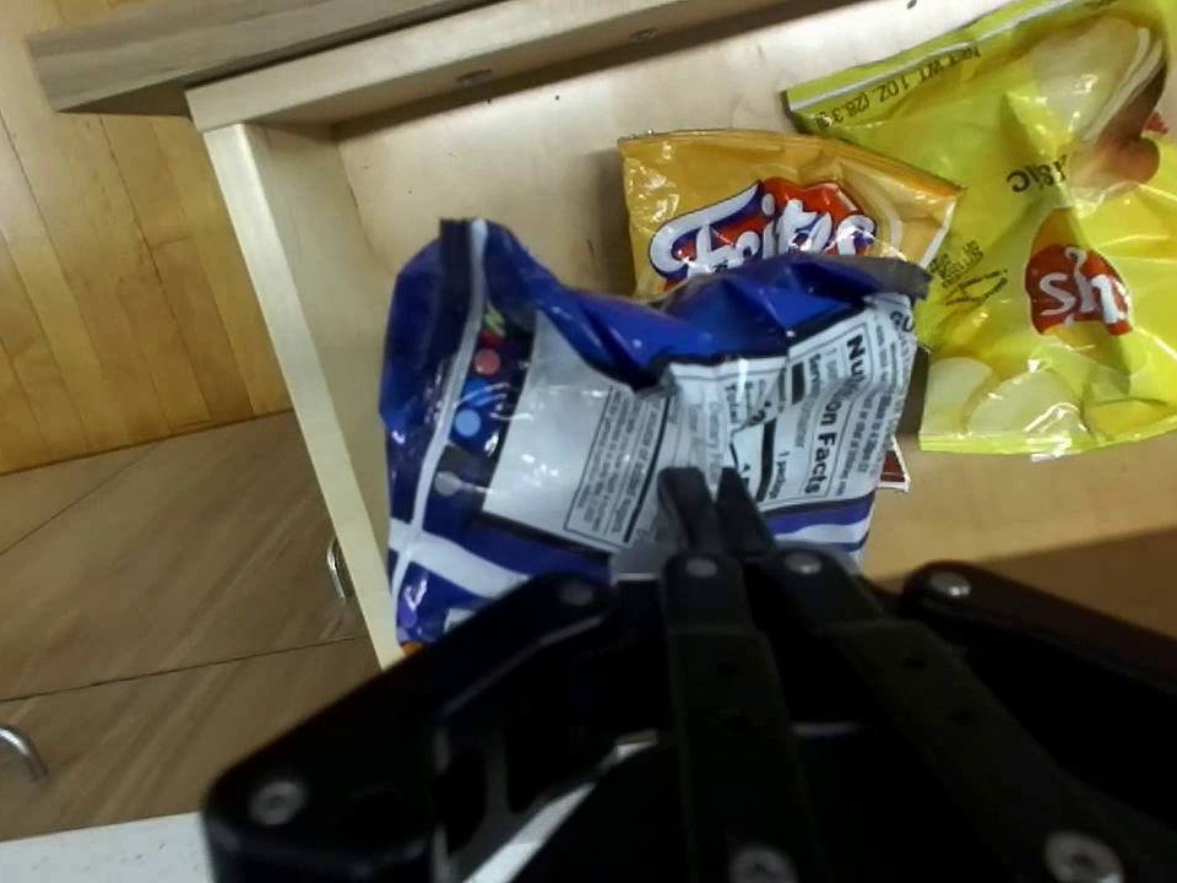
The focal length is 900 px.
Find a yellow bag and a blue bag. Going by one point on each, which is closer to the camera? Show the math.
Yellow bag: at (741, 194), depth ≈ 31.0 cm
Blue bag: at (560, 390), depth ≈ 16.1 cm
Compare the depths: 16.1 < 31.0
Answer: blue bag
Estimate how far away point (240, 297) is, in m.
1.105
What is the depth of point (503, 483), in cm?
16.5
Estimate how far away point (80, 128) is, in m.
1.051
